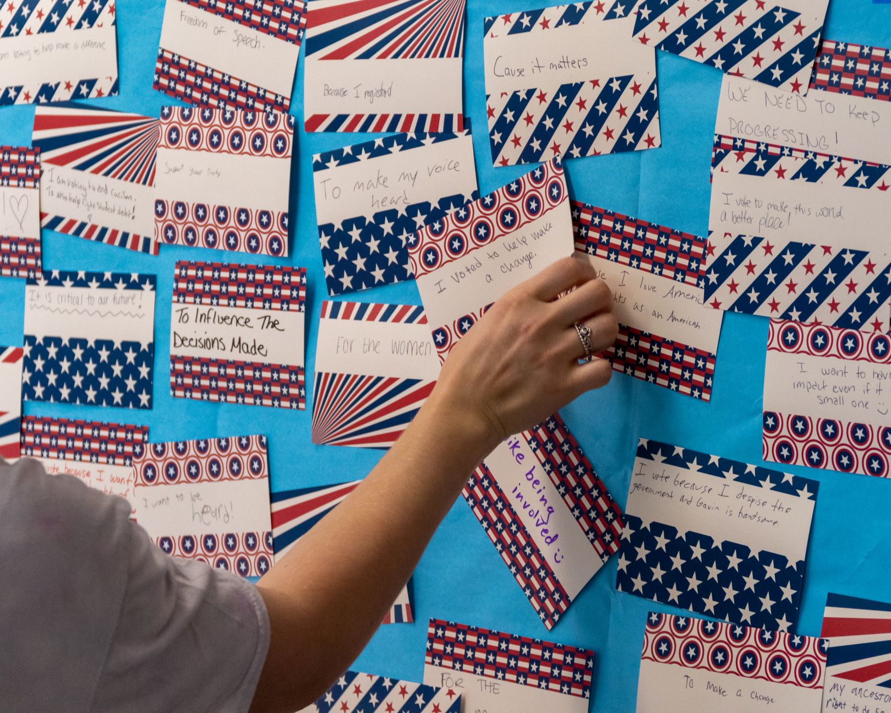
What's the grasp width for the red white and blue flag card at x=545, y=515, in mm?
About 91 millimeters across.
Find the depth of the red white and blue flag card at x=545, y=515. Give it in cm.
81.8 centimeters from the camera.
